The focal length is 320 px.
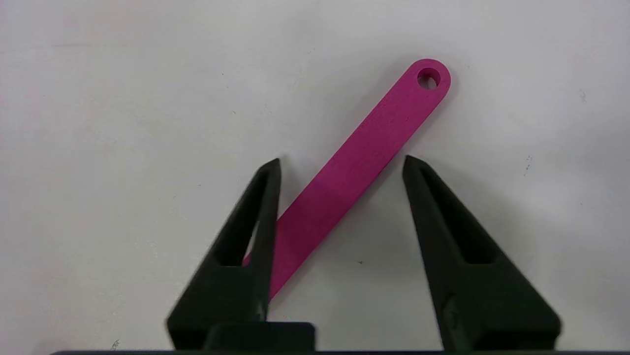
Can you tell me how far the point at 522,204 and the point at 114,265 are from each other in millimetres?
167

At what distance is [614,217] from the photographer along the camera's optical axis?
121 millimetres

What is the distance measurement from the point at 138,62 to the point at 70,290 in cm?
10.2

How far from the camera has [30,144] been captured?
14.3cm

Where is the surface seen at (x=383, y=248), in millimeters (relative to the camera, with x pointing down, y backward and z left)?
(26, -126, -26)

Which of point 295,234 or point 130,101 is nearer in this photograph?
point 295,234

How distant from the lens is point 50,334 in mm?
131

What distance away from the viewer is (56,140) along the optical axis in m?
0.142

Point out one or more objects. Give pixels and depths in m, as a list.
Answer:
- magenta strip (364, 158): 0.123 m

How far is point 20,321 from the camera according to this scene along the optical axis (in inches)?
5.21

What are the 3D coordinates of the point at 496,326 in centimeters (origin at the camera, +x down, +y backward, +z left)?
(3.2, -7.1, -4.0)

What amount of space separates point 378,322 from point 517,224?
6.6 cm

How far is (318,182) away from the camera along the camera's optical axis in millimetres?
123

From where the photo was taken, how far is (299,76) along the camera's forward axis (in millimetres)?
137

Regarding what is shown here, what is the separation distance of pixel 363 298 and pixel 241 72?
0.107 m

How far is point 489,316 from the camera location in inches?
2.88
